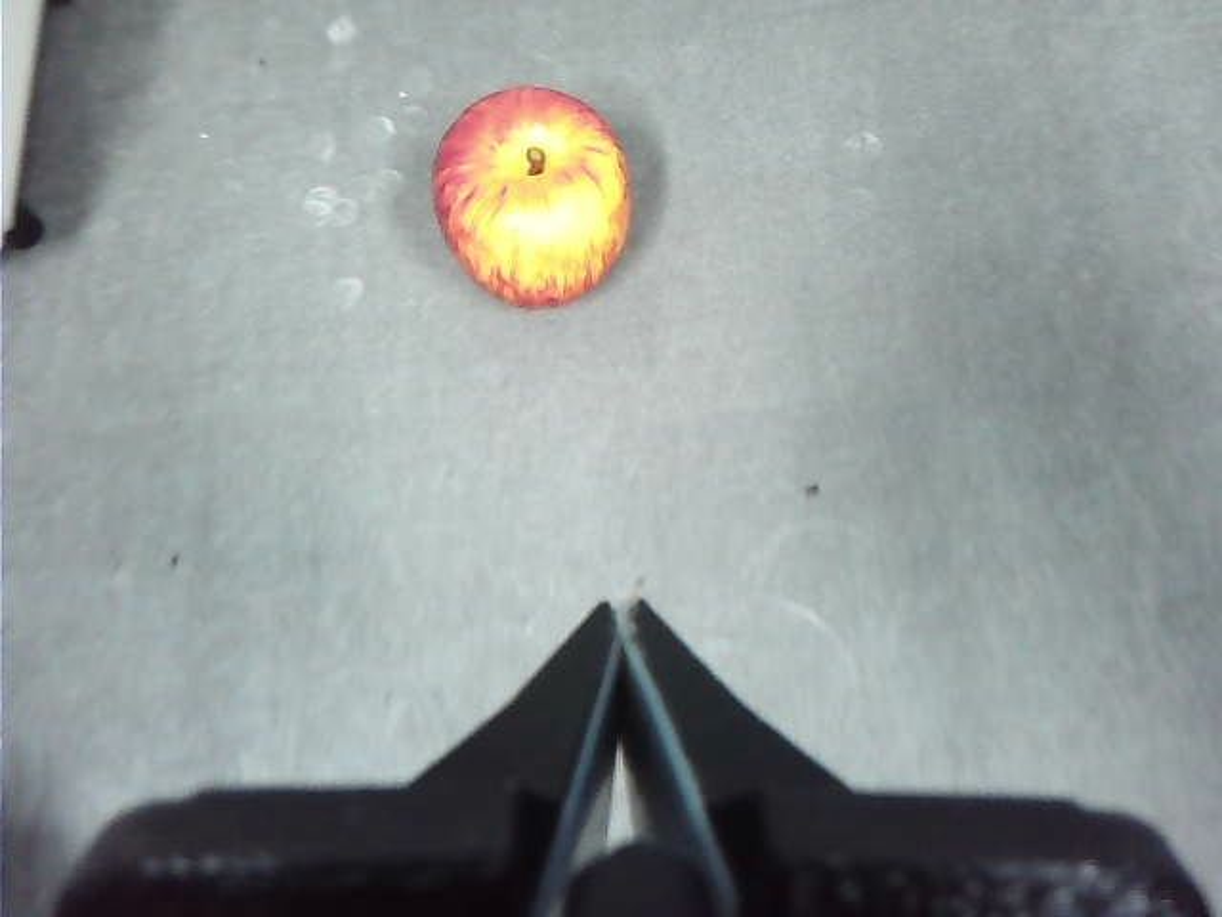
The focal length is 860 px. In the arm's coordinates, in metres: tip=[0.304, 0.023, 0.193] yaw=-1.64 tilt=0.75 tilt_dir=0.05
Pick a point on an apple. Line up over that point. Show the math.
Apple: pixel (533, 197)
Where the gripper would land: (678, 716)
Gap right in the picture ≈ -0.047 m
Gap up in the picture ≈ 0.173 m
Picture right, in the arm's axes = (cos(yaw), sin(yaw)) = (cos(-1.64), sin(-1.64)) = (-0.069, -0.998)
Picture up, in the arm's axes = (-sin(yaw), cos(yaw)) = (0.998, -0.069)
Move = gap right · picture right + gap up · picture up = -0.047 · (-0.069, -0.998) + 0.173 · (0.998, -0.069) = (0.176, 0.035) m
Goal = tip + move = (0.304, 0.023) + (0.176, 0.035) = (0.480, 0.058) m
Length of the move = √(0.176² + 0.035²) = 0.179 m
Lined up to begin with (within 0.02 m)? 0.179 ≥ 0.02, so no
